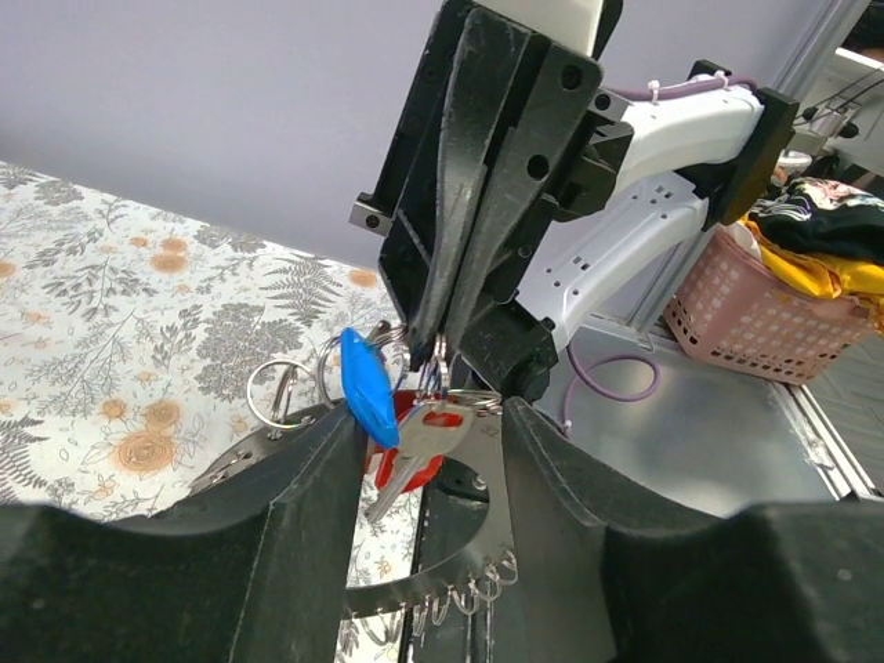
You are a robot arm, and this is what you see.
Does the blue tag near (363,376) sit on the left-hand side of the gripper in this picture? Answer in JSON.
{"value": true}
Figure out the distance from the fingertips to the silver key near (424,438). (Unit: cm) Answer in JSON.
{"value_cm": 2.4}
